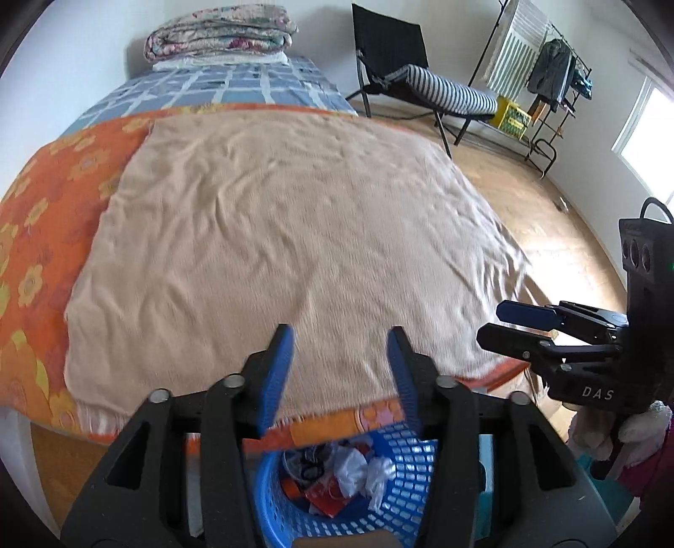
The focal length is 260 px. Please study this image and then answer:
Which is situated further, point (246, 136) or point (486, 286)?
point (246, 136)

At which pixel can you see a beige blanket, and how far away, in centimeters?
[286,235], 26.9 centimeters

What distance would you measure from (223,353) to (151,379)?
7.0 cm

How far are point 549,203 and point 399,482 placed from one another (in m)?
2.33

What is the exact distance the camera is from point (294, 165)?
1.137ft

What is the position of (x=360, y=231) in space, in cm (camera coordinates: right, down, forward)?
(2.6, -4.1, 30.1)

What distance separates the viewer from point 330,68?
137.6 cm

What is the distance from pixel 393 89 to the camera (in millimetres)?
867

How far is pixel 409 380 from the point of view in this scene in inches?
3.24

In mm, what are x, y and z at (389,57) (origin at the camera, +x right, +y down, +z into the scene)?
(298, -1221, 1131)

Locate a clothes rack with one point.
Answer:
[555, 71]

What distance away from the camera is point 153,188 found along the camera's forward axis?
0.848 ft

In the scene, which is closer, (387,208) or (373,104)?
(387,208)

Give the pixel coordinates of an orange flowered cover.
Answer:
[38,235]

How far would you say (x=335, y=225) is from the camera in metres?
0.30

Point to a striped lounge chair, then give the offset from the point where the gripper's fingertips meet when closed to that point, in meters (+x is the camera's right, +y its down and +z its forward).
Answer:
[434,90], offset (0.383, -0.735, 0.683)

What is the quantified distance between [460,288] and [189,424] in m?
0.30

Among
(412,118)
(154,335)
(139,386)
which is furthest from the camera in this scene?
(412,118)

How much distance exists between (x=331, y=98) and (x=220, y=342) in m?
0.78

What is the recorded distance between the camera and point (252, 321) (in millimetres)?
207

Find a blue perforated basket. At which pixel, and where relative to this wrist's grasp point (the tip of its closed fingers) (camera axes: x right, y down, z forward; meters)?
(404, 459), offset (0.109, 0.285, 0.201)

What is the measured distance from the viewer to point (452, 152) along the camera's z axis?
57.29 inches
